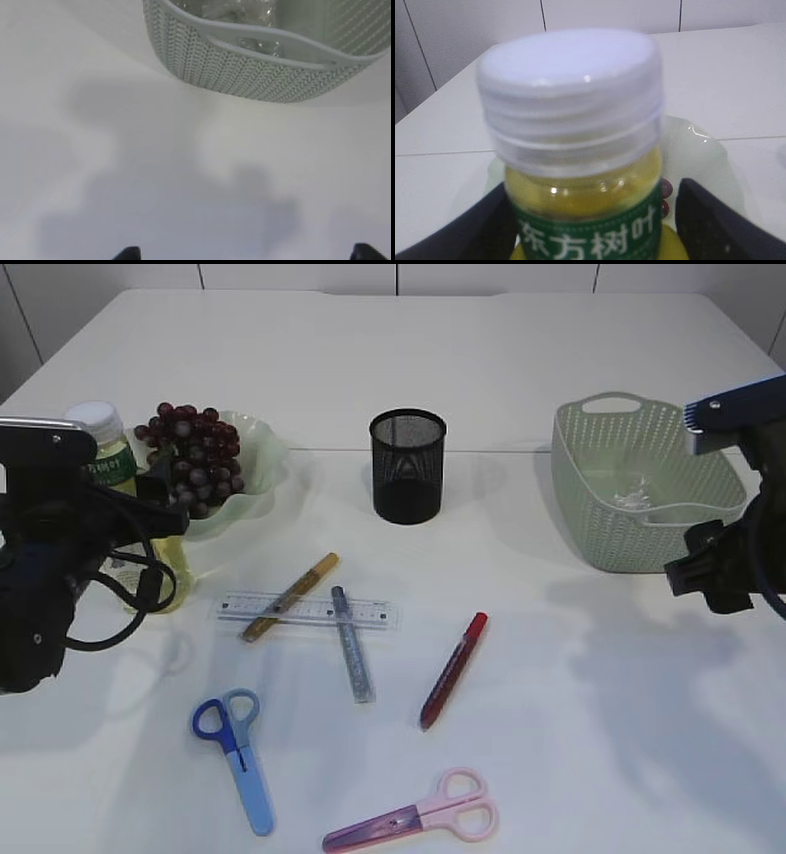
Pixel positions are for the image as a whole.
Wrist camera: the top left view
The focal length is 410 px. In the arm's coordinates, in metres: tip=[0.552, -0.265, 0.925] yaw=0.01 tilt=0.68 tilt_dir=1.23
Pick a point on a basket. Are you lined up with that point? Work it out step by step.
Basket: at (264, 71)
Where the gripper would land if lowered vertically: (180, 256)
Offset right in the image ≈ 0.039 m
Offset up in the image ≈ 0.104 m
Image right, in the arm's axes = (cos(yaw), sin(yaw)) = (cos(0.01), sin(0.01)) = (1.000, 0.010)
Image up, in the arm's axes = (-sin(yaw), cos(yaw)) = (-0.010, 1.000)
Move = offset right × image right + offset up × image up = 0.039 × (1.000, 0.010) + 0.104 × (-0.010, 1.000) = (0.038, 0.104) m
Target = tip + move = (0.552, -0.265) + (0.038, 0.104) = (0.590, -0.161) m
Distance to move = √(0.038² + 0.104²) = 0.111 m
Lined up (within 0.02 m)? 0.111 ≥ 0.02, so no
